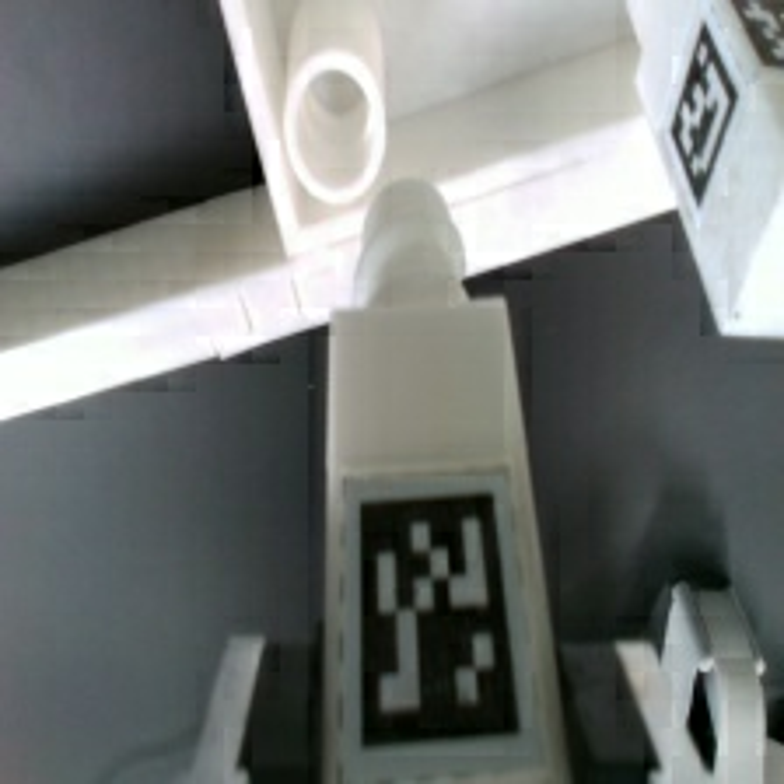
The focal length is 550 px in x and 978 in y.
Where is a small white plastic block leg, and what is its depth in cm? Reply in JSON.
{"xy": [337, 113], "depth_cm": 19.9}
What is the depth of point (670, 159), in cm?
15.7
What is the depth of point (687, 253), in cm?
25.4
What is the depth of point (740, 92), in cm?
13.4
